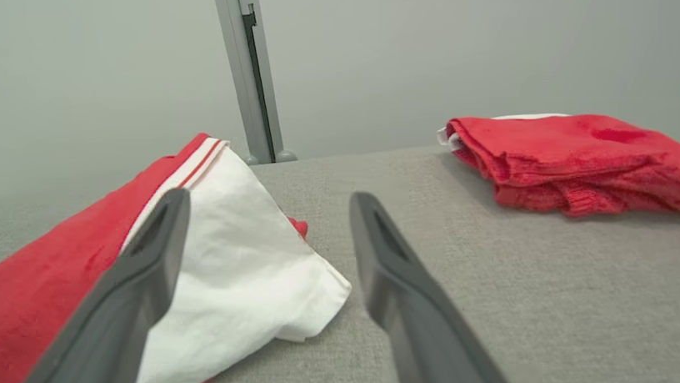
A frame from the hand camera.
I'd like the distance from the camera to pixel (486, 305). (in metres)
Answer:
0.247 meters.
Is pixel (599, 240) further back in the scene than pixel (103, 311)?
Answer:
Yes.
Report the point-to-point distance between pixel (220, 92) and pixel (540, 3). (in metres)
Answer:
0.501 meters.
